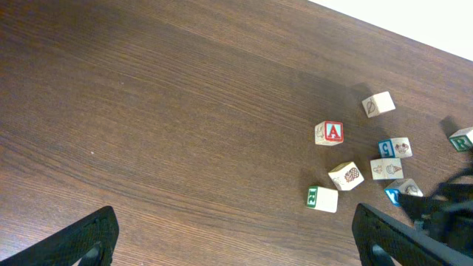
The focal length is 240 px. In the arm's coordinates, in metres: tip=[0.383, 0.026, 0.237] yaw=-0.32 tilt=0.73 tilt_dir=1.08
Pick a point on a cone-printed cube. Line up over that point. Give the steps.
Cone-printed cube: at (386, 169)
Spot straight below the gripper: (209, 204)
Error right in the image ≈ 0.259 m
Error up in the image ≈ 0.051 m
Image right, in the arm's axes = (cos(yaw), sin(yaw)) = (cos(-0.32), sin(-0.32)) = (0.949, -0.315)
Image up, in the arm's axes = (-sin(yaw), cos(yaw)) = (0.315, 0.949)
Move = error right · image right + error up · image up = 0.259 · (0.949, -0.315) + 0.051 · (0.315, 0.949) = (0.262, -0.033) m
Goal = tip + move = (0.383, 0.026) + (0.262, -0.033) = (0.645, -0.007) m
Length of the move = √(0.262² + (-0.033)²) = 0.264 m
Lined up already (within 0.02 m)? 0.264 ≥ 0.02, so no
